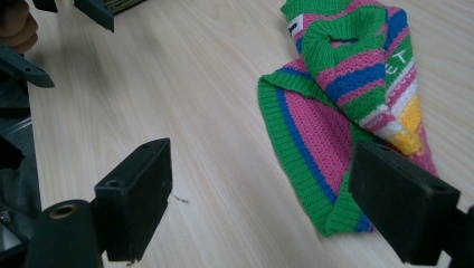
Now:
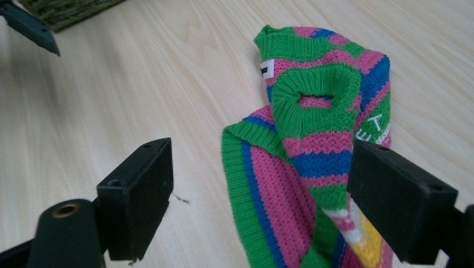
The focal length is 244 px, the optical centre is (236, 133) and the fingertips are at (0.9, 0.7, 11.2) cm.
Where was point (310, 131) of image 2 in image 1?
[343, 58]
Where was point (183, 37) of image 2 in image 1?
[215, 16]
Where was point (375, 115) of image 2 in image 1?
[398, 51]
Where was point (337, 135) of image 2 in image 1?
[369, 53]
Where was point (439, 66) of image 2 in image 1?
[454, 18]
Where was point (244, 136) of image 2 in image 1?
[278, 83]
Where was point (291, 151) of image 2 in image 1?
[326, 80]
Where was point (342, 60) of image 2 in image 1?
[366, 3]
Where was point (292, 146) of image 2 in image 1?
[327, 76]
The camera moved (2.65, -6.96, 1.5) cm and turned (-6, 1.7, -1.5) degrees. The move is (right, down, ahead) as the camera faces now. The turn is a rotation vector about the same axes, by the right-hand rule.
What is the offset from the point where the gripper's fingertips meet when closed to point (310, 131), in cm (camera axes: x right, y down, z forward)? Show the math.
In image 1: (343, 58)
Lens distortion: small
With the camera's turn undone = (343, 58) rotated by (6, -1.7, 1.5) degrees = (341, 33)
Shift in y = 33 - 131 = -98 px
Pixels from centre = 33 - 133 = -100 px
Depth = (focal length * move down - pixels from centre * move ahead) / shift = (244 * (-6.96) - (-100) * 1.5) / (-98) = (-1698.24 - (-150)) / (-98) = -1548.24 / (-98) = 15.8 cm
Right of the camera = (x - centre x) * depth / focal length = (310 - 236) * 15.8 / 244 = 4.8 cm
Down from the camera = (y - centre y) * depth / focal length = (131 - 133) * 15.8 / 244 = -0.1 cm
From the fingertips = (right, down, depth) - fingertips = (4.8, -0.1, 15.8) - (0.9, 0.7, 11.2) = (3.9, -0.8, 4.6) cm
Between the fingers? no
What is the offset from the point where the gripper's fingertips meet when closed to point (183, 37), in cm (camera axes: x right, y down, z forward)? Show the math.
In image 1: (215, 16)
Lens distortion: small
With the camera's turn undone = (215, 16) rotated by (6, -1.7, 1.5) degrees = (210, -18)
Shift in y = -18 - 37 = -55 px
Pixels from centre = -18 - 133 = -151 px
Depth = (focal length * move down - pixels from centre * move ahead) / shift = (244 * (-6.96) - (-151) * 1.5) / (-55) = (-1698.24 - (-226.5)) / (-55) = -1471.74 / (-55) = 26.8 cm
Right of the camera = (x - centre x) * depth / focal length = (183 - 236) * 26.8 / 244 = -5.8 cm
Down from the camera = (y - centre y) * depth / focal length = (37 - 133) * 26.8 / 244 = -10.5 cm
From the fingertips = (right, down, depth) - fingertips = (-5.8, -10.5, 26.8) - (0.9, 0.7, 11.2) = (-6.7, -11.2, 15.6) cm
Between the fingers? no
